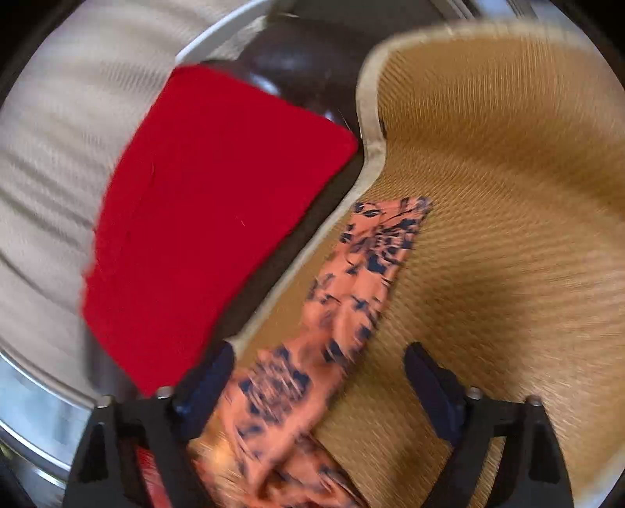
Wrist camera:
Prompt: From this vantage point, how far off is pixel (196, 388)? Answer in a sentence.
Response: In this image, the depth of pixel (196, 388) is roughly 70 mm.

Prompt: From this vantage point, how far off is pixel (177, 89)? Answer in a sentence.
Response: In this image, the depth of pixel (177, 89) is roughly 359 mm.

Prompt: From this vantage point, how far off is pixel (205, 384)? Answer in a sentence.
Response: In this image, the depth of pixel (205, 384) is roughly 75 mm.

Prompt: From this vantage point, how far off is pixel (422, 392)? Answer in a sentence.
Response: In this image, the depth of pixel (422, 392) is roughly 82 mm.

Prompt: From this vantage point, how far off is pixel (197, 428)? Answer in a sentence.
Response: In this image, the depth of pixel (197, 428) is roughly 63 mm.

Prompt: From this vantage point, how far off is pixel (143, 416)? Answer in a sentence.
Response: In this image, the depth of pixel (143, 416) is roughly 50 mm.

